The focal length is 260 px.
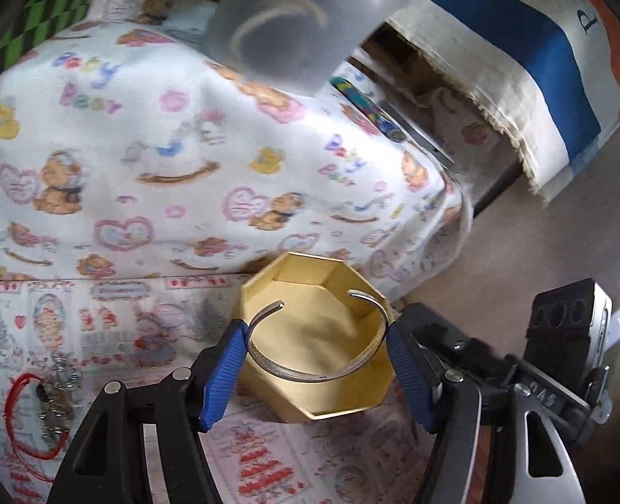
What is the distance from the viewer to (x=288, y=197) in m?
0.15

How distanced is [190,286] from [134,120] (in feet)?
0.42

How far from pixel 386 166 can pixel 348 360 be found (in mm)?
151

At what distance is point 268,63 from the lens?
0.301 ft

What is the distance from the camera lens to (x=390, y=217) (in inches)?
8.30

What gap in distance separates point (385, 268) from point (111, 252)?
0.844 feet

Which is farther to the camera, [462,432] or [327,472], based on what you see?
[327,472]

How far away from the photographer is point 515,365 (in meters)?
0.09

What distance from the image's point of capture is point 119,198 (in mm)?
96

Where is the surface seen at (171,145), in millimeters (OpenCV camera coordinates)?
(-59, -45, 90)

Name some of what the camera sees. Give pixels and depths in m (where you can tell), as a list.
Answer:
- silver cuff bracelet (312,373)
- open yellow octagonal box (359,401): 0.160 m
- red cord bracelet (21,416)

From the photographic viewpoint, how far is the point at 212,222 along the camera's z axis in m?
0.14

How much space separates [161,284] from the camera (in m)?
0.16

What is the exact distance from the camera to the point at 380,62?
0.20 m

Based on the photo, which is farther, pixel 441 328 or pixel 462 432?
pixel 441 328

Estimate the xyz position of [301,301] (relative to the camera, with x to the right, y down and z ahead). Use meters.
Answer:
(-0.007, 0.042, 0.214)

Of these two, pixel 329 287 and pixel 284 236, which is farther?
pixel 329 287

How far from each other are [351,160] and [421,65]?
0.26 meters
